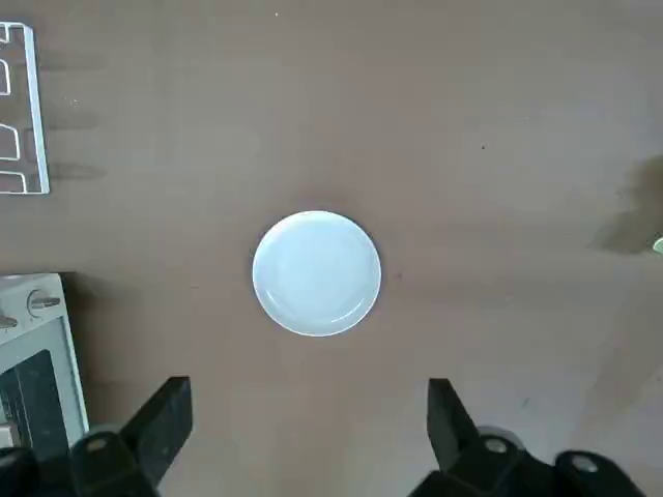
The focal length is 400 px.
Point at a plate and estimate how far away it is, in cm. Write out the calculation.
Position in the image: (318, 273)
Edges: (252, 274), (381, 274)
Apparent size = 381 - 252 = 129 px
Actual size ~ 18.7 cm
Distance = focal length * actual size / apparent size = 400 * 18.7 / 129 = 58.0 cm
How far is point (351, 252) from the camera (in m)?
0.578
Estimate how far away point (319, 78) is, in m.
0.552
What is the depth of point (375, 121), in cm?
55.9
